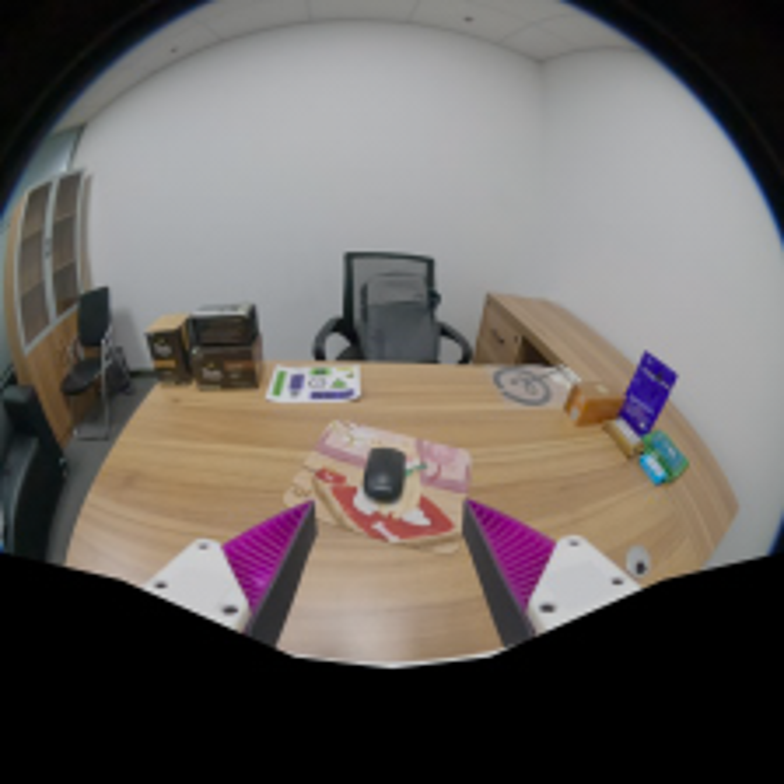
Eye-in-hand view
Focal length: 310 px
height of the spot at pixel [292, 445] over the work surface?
0.0 cm
